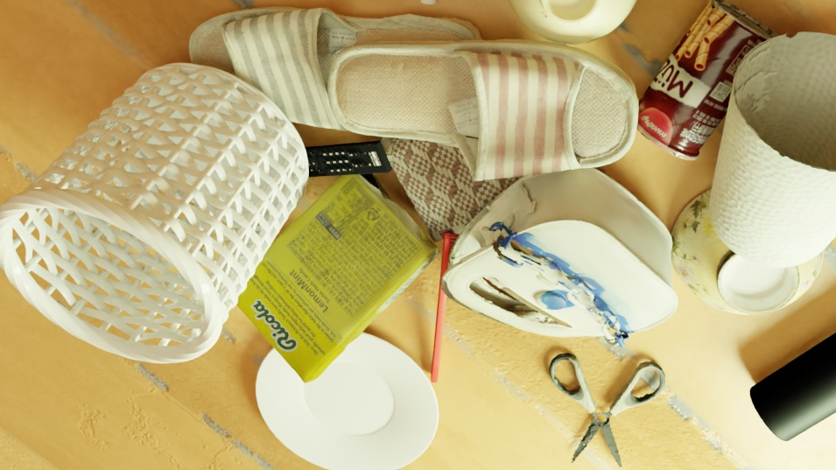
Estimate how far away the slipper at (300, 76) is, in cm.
71.7
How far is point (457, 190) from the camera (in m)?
0.716
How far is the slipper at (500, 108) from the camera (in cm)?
66.2
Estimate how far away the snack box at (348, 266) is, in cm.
76.8
